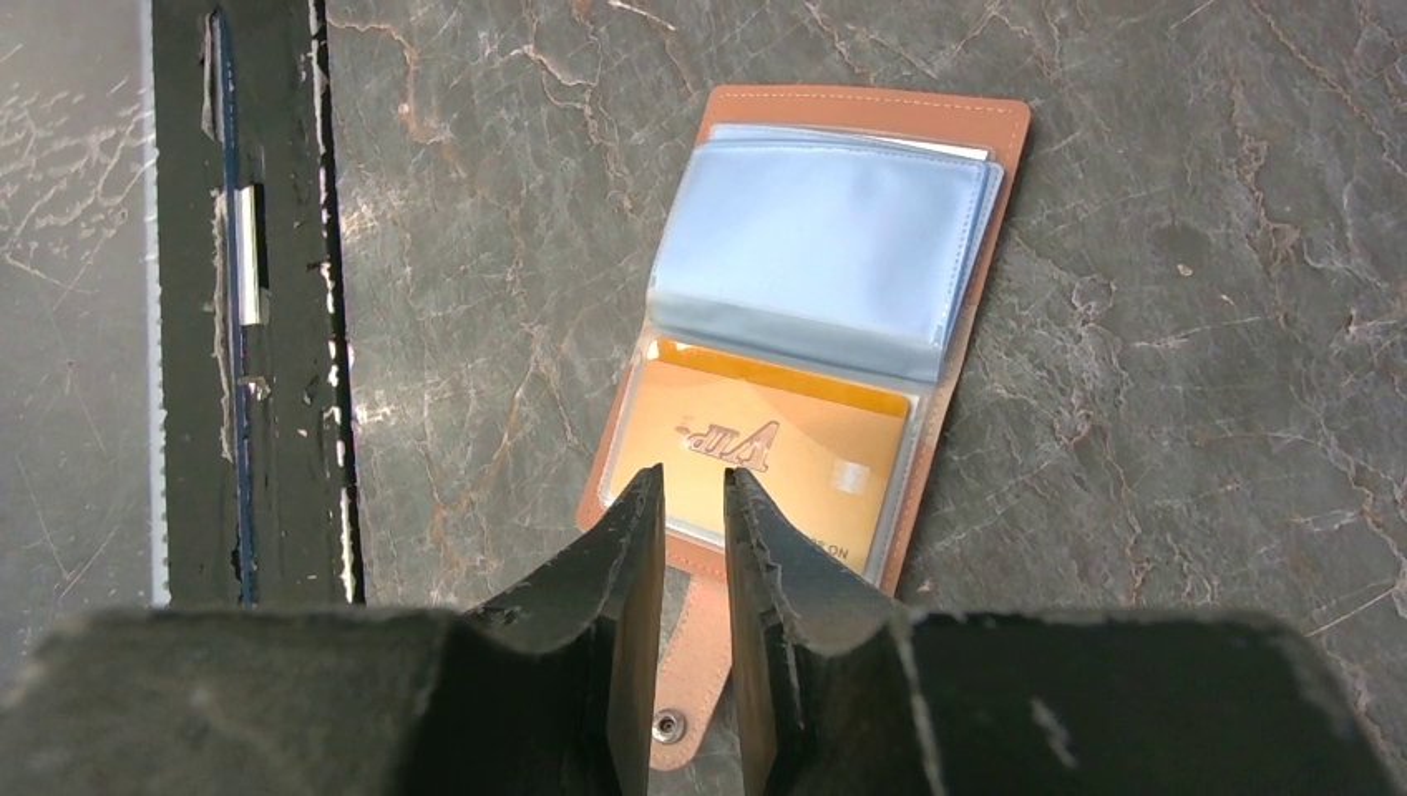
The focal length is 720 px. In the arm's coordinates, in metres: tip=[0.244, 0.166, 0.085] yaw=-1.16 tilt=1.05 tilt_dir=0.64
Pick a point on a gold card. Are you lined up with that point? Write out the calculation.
Gold card: at (725, 410)
Where the gripper would land, going straight down: (789, 483)
Gap right in the picture ≈ -0.017 m
Gap up in the picture ≈ 0.023 m
Picture right, in the arm's axes = (cos(yaw), sin(yaw)) = (cos(-1.16), sin(-1.16)) = (0.399, -0.917)
Picture up, in the arm's axes = (-sin(yaw), cos(yaw)) = (0.917, 0.399)
Move = gap right × picture right + gap up × picture up = -0.017 × (0.399, -0.917) + 0.023 × (0.917, 0.399) = (0.014, 0.025) m
Goal = tip + move = (0.244, 0.166) + (0.014, 0.025) = (0.258, 0.191) m
Distance to move = √(0.014² + 0.025²) = 0.029 m
Lined up (within 0.02 m)? 0.029 ≥ 0.02, so no
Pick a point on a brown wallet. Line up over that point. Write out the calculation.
Brown wallet: at (979, 123)
Where the gripper would land, going straight down: (789, 483)
Gap right in the picture ≈ 0.059 m
Gap up in the picture ≈ 0.101 m
Picture right, in the arm's axes = (cos(yaw), sin(yaw)) = (cos(-1.16), sin(-1.16)) = (0.399, -0.917)
Picture up, in the arm's axes = (-sin(yaw), cos(yaw)) = (0.917, 0.399)
Move = gap right × picture right + gap up × picture up = 0.059 × (0.399, -0.917) + 0.101 × (0.917, 0.399) = (0.116, -0.014) m
Goal = tip + move = (0.244, 0.166) + (0.116, -0.014) = (0.360, 0.152) m
Distance to move = √(0.116² + (-0.014)²) = 0.117 m
Lined up already (within 0.02 m)? 0.117 ≥ 0.02, so no
